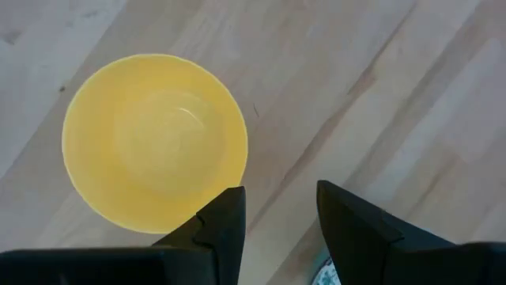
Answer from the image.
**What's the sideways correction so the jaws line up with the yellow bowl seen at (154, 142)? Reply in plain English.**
The lateral move that lines the hand up with the yellow bowl seen at (154, 142) is 0.092 metres left.

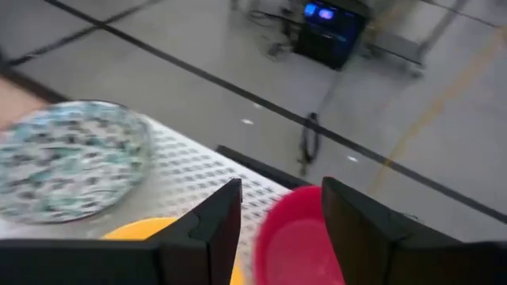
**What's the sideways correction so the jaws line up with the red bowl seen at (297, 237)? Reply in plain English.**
The lateral move that lines the hand up with the red bowl seen at (297, 237) is 0.029 metres right.

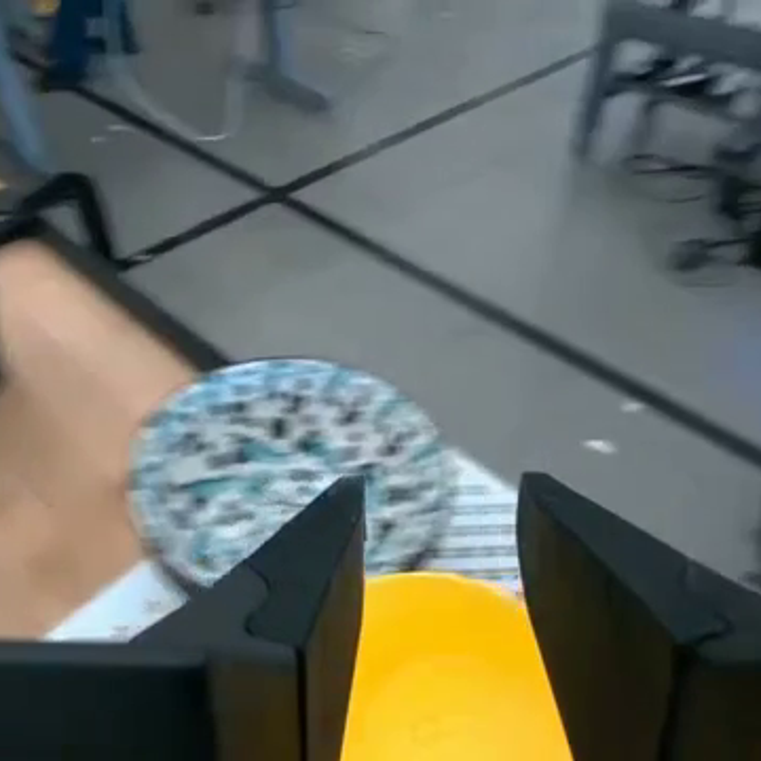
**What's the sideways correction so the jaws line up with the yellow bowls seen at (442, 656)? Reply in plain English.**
The lateral move that lines the hand up with the yellow bowls seen at (442, 656) is 0.014 metres right.

